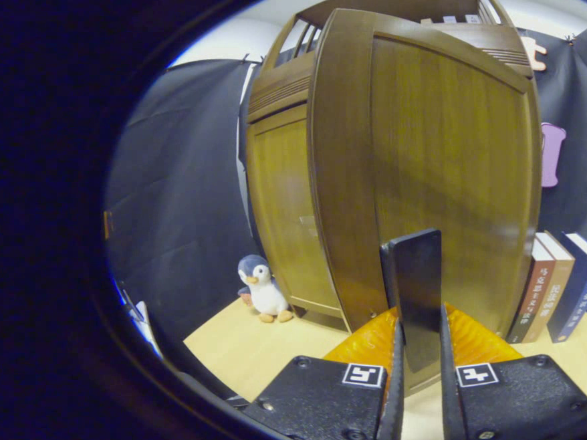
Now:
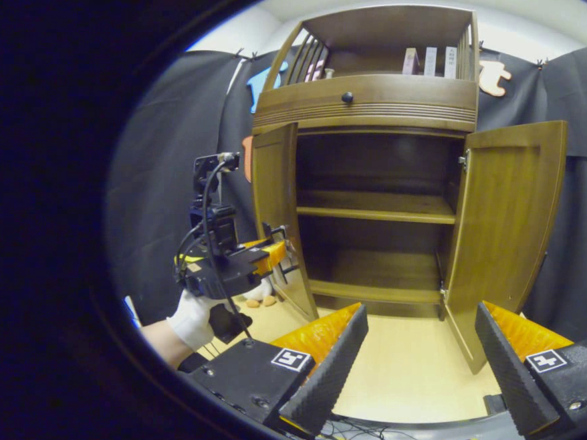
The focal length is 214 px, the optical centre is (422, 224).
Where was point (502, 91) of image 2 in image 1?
[542, 65]
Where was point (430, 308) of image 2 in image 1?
hidden
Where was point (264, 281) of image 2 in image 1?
[278, 293]
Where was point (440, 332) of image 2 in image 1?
hidden
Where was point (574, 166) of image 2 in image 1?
out of view
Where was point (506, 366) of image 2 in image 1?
on the gripper
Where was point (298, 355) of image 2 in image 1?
on the gripper
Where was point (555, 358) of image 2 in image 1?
on the gripper
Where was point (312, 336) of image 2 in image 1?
on the gripper
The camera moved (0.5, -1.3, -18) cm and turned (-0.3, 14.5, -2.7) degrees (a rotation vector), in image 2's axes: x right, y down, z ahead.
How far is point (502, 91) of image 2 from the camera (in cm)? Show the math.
Same point in image 1: (542, 65)
Lens distortion: too large to triangulate
Estimated depth ≈ 90.5 cm
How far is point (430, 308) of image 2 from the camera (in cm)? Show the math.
Same point in image 1: hidden, so can't triangulate
Estimated depth ≈ 68.3 cm
